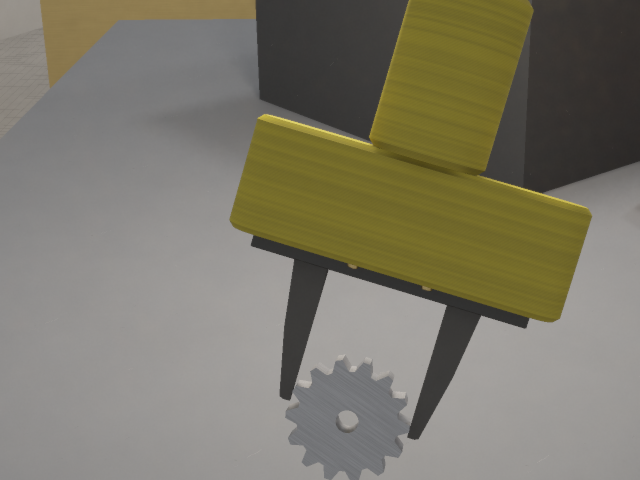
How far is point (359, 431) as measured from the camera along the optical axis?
0.55 metres

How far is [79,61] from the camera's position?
4.904 feet

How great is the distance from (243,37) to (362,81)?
1.543 ft

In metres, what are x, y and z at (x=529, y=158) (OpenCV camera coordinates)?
(0.177, -0.069, 1.011)

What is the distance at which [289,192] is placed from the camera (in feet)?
1.73

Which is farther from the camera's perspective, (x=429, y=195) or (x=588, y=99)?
(x=588, y=99)

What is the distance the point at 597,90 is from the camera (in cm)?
103.7

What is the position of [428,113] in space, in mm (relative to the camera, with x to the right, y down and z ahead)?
(46, -54, 510)

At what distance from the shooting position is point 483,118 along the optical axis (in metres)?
0.52

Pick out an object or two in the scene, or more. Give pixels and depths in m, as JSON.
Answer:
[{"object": "gear", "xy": [339, 437], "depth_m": 0.546}]

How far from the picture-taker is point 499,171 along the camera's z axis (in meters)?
1.04

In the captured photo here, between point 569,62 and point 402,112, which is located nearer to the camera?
point 402,112

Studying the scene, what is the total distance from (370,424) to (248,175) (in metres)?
0.13

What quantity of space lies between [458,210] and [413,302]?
0.33 m

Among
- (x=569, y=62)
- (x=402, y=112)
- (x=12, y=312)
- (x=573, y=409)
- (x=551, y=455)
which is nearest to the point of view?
(x=402, y=112)

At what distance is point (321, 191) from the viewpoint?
0.53m

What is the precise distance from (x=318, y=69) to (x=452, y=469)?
0.64m

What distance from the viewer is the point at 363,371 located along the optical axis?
542 millimetres
